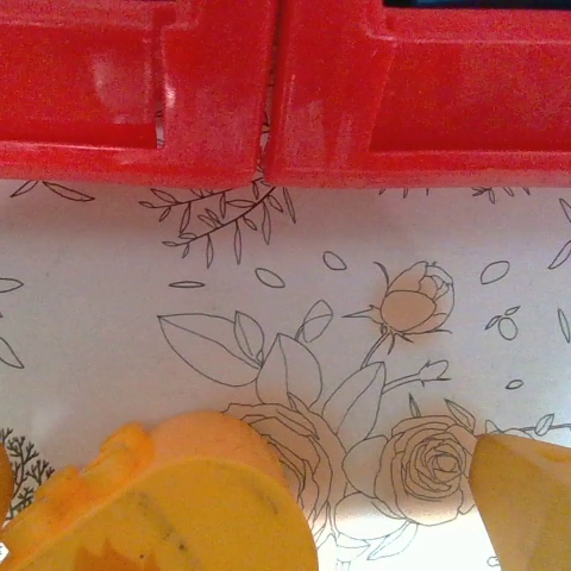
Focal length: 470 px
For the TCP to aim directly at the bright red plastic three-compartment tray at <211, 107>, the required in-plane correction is 0.5 cm left and 6.7 cm up.
